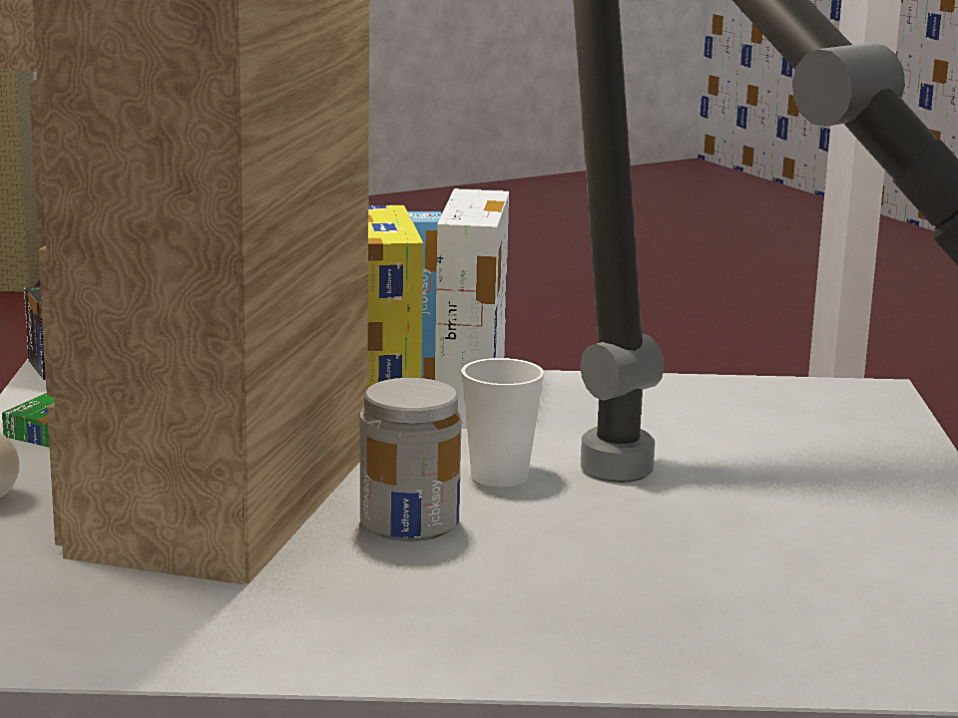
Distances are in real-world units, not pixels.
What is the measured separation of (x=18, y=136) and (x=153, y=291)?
10.114 ft

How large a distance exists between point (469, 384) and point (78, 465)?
1.219 ft

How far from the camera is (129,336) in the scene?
4.659ft

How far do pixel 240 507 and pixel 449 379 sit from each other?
16.04 inches

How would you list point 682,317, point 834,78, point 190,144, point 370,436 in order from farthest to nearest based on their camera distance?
point 682,317
point 370,436
point 190,144
point 834,78

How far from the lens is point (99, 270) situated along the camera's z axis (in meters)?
1.409

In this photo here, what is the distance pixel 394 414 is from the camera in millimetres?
1514

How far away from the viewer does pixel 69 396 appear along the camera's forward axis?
4.761ft

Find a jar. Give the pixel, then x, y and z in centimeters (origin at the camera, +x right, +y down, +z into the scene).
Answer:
(410, 459), at (-5.8, 8.5, 152.1)

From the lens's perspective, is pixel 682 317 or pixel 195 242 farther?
pixel 682 317

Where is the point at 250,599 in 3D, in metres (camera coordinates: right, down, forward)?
(-0.183, 0.194, 1.437)

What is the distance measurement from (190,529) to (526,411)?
0.350m

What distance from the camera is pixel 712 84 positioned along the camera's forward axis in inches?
238.30

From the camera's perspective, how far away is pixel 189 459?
144.0cm

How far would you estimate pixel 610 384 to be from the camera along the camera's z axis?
1.660 meters

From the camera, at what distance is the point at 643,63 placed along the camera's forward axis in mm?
5941

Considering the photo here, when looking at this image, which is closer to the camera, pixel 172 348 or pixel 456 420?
pixel 172 348

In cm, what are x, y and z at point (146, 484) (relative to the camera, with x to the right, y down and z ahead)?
(-27.2, 10.2, 145.8)
